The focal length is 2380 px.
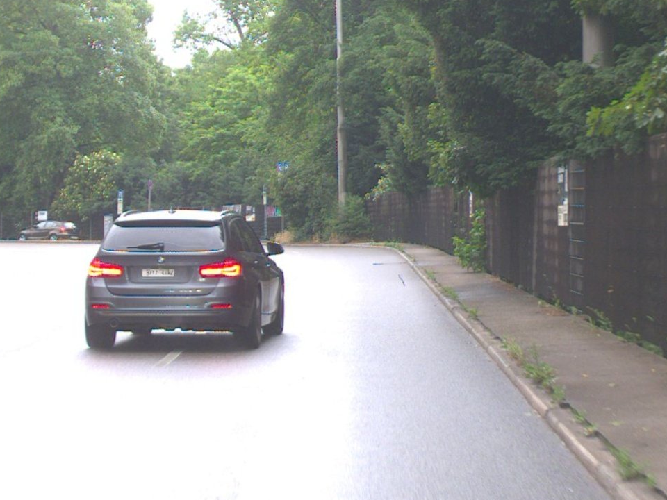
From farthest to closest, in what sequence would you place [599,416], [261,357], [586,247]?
1. [586,247]
2. [261,357]
3. [599,416]

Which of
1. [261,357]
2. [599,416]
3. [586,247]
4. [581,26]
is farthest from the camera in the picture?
[581,26]

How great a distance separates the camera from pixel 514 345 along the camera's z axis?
2363 centimetres

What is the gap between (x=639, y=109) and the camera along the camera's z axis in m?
22.6

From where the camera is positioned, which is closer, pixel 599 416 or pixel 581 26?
pixel 599 416

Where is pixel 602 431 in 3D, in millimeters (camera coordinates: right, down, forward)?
(1668, 1123, 14796)

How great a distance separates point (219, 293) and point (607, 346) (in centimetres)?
388

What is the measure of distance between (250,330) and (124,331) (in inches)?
57.1

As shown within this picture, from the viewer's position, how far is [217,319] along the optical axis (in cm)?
2343

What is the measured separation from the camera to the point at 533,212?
128ft

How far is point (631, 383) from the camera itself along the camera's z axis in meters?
17.8

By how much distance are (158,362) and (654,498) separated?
36.9ft

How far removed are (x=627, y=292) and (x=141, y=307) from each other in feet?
16.6

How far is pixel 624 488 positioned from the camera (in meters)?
12.3

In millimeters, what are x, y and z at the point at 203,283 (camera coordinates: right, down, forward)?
(-1286, 332, 23463)

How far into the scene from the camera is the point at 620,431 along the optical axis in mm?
14312

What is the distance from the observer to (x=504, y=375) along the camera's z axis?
2052 centimetres

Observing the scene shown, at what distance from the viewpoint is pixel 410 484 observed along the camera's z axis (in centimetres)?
1279

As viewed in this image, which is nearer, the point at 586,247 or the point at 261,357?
the point at 261,357

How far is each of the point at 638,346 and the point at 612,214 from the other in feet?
14.5

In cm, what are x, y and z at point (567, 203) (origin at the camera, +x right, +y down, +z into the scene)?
(315, -63, 3203)

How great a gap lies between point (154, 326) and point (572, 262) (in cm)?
856
